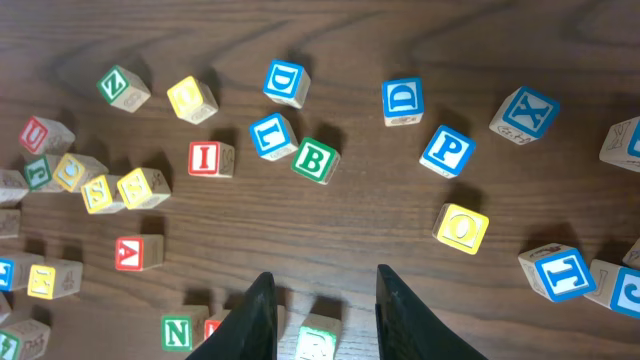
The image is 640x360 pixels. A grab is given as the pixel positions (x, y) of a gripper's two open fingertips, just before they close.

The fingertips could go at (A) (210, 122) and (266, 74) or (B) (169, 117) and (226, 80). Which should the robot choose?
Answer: B

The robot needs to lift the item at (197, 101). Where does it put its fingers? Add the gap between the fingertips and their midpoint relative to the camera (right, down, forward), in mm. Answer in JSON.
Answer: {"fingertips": [[194, 140], [202, 69]], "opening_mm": 71, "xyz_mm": [-117, -73, 320]}

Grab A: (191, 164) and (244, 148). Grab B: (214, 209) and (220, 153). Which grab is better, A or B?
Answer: A

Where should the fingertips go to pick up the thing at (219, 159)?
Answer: [[216, 189], [221, 134]]

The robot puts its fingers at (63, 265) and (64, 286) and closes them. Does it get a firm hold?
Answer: No

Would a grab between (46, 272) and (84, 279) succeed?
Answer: Yes

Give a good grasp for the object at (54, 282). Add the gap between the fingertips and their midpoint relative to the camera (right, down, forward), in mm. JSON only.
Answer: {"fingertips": [[63, 306], [64, 245]], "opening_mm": 62, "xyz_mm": [-266, 103, 338]}

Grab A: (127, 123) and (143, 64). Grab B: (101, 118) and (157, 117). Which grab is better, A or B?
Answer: A

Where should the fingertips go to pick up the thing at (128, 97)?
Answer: [[113, 108], [148, 75]]

